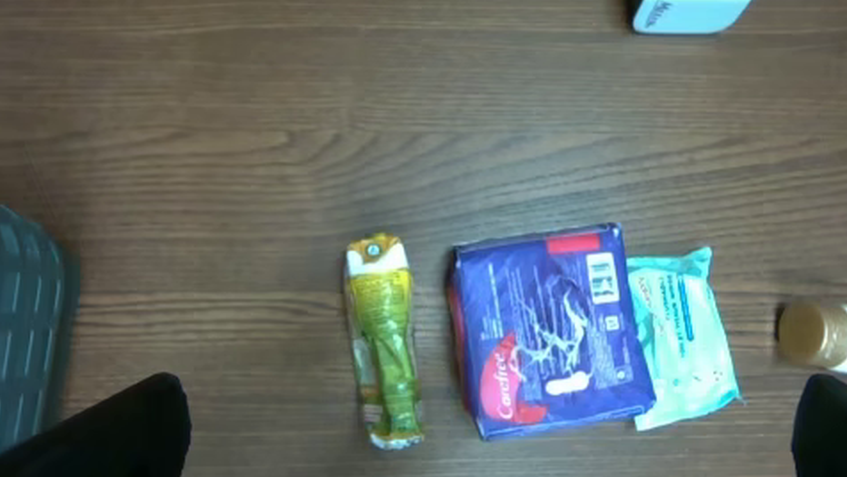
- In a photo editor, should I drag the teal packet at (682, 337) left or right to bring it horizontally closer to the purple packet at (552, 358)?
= left
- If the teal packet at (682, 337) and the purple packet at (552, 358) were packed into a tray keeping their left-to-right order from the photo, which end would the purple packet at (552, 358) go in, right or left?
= left
